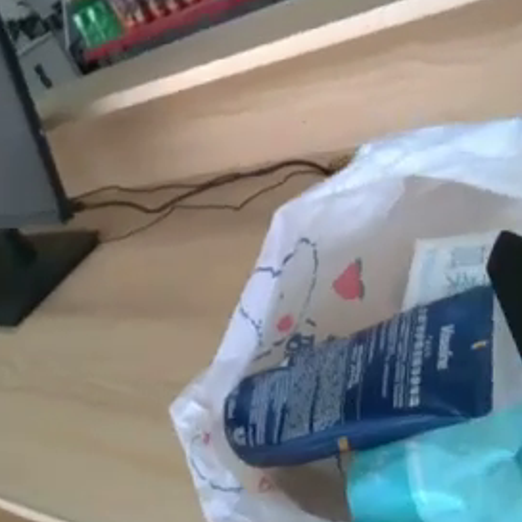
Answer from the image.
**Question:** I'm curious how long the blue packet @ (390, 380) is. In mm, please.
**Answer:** 139 millimeters end to end.

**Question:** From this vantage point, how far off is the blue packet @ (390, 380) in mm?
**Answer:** Somewhere near 303 millimeters.

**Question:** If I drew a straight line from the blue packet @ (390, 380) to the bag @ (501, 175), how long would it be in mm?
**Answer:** Best guess: 131 millimeters.

